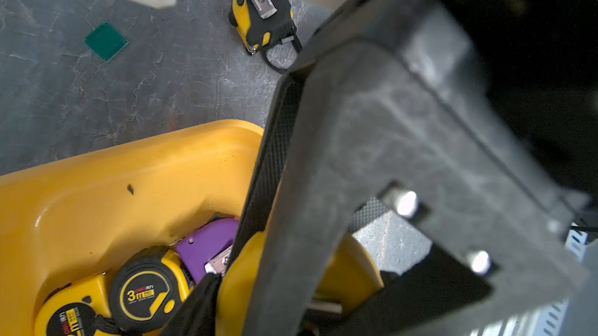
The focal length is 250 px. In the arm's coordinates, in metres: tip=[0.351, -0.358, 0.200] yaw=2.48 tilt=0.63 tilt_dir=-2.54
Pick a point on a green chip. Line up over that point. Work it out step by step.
Green chip: at (106, 42)
Where the gripper would land: (259, 222)
Offset right in the image: about -0.155 m
Offset up in the image: about 0.172 m
Image right, in the arm's axes = (cos(yaw), sin(yaw)) = (cos(2.48), sin(2.48)) = (-0.789, 0.614)
Image up, in the arm's axes = (-sin(yaw), cos(yaw)) = (-0.614, -0.789)
Move = offset right * image right + offset up * image up = -0.155 * (-0.789, 0.614) + 0.172 * (-0.614, -0.789) = (0.017, -0.231) m
Goal = tip + move = (0.351, -0.358) + (0.017, -0.231) = (0.368, -0.589) m
Length of the move = sqrt(0.017^2 + (-0.231)^2) = 0.232 m
Lined up to begin with (within 0.02 m)? 0.232 >= 0.02, so no
